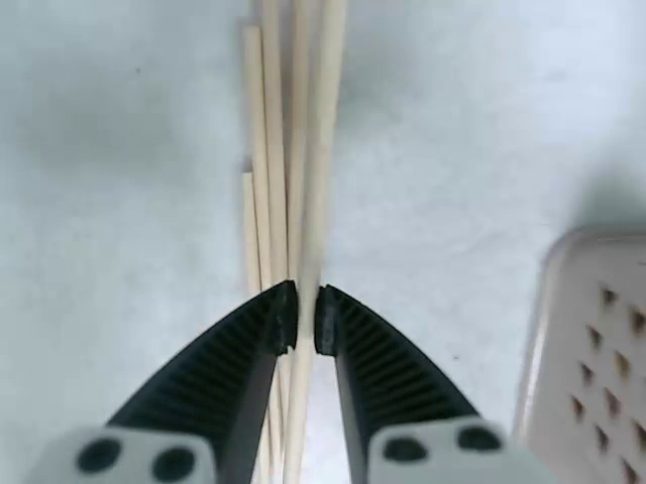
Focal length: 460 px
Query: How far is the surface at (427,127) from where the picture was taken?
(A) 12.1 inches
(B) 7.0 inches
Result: (B) 7.0 inches
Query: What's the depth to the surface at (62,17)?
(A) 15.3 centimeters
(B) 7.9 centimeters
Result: (A) 15.3 centimeters
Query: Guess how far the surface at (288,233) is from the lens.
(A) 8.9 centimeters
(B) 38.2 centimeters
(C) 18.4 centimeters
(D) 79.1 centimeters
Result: (C) 18.4 centimeters
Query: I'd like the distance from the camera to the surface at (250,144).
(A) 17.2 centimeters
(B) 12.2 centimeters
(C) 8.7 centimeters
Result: (A) 17.2 centimeters
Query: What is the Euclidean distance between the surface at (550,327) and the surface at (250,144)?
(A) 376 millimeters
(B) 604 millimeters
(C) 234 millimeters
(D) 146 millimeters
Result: (D) 146 millimeters
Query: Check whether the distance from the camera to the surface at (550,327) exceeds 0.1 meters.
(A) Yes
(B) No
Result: (A) Yes
